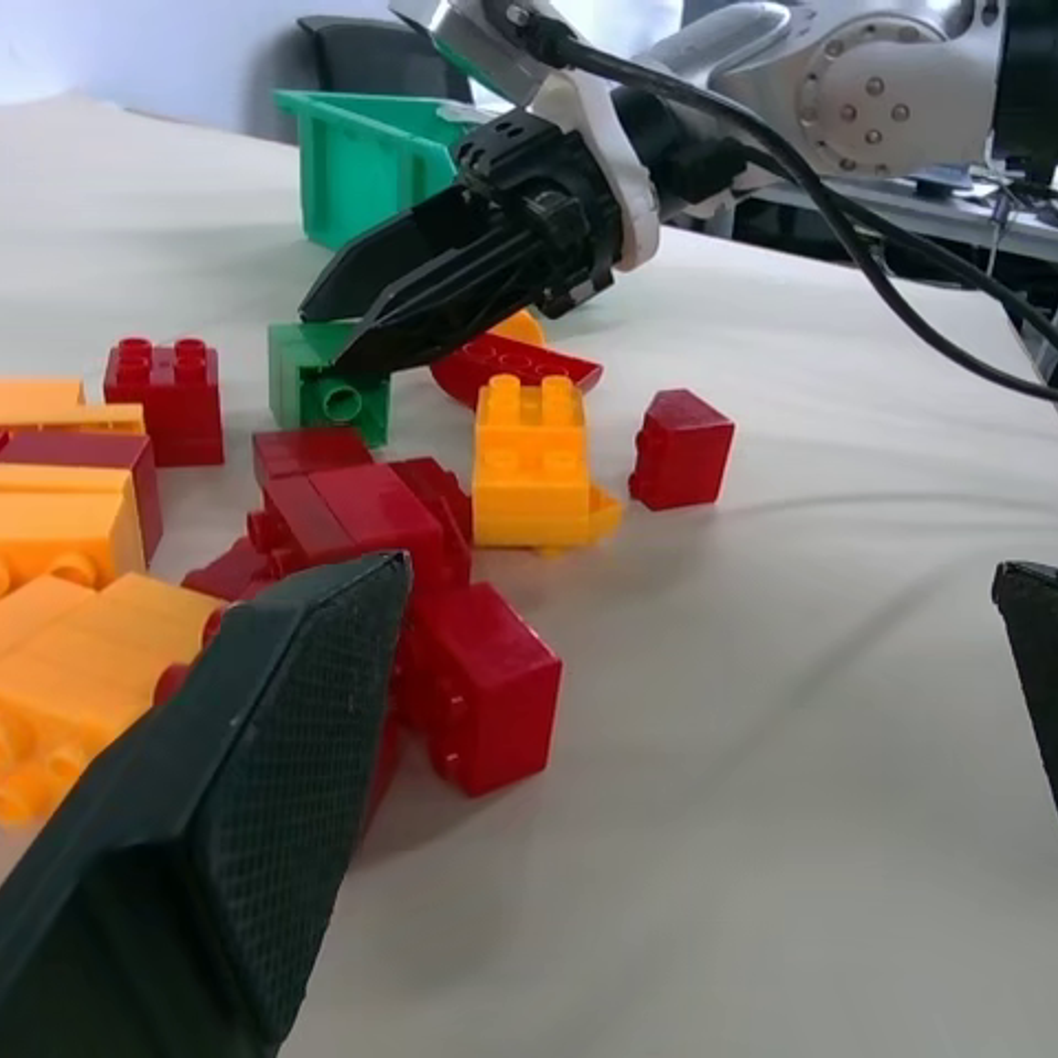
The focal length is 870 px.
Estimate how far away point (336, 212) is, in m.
0.478
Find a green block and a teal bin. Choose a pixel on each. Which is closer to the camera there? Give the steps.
Green block: pixel (314, 395), depth ≈ 24.9 cm
Teal bin: pixel (375, 153), depth ≈ 43.5 cm
Compare the depths: 24.9 < 43.5
Closer: green block
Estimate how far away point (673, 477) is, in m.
0.287
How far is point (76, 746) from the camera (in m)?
0.140
